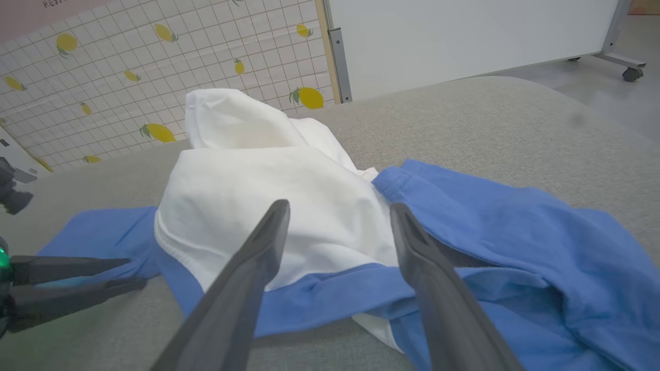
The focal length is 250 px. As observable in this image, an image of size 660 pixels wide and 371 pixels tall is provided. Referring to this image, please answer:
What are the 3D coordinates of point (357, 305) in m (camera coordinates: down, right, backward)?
(0.068, 0.015, -0.142)

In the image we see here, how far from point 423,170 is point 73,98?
119.6cm

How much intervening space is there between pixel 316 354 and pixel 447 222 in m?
0.124

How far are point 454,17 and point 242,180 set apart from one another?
44.32 inches

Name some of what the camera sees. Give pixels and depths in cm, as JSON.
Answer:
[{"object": "white panel", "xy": [464, 35], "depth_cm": 99.0}]

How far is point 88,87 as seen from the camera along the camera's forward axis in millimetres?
837

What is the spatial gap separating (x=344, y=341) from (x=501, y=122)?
0.289 meters

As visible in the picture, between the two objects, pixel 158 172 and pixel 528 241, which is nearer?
pixel 528 241

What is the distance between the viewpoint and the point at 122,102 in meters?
0.878

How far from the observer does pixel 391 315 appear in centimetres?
14.8

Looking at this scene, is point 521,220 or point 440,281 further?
point 521,220

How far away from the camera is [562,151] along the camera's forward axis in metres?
0.242

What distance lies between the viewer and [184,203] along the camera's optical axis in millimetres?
185

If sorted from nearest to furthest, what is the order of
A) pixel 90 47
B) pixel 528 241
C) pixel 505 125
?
1. pixel 528 241
2. pixel 505 125
3. pixel 90 47

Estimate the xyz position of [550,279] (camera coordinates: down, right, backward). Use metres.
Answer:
(0.051, 0.118, -0.134)

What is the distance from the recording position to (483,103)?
34.0cm

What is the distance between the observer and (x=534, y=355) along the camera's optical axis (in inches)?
4.96

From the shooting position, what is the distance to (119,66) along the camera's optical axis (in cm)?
80.5
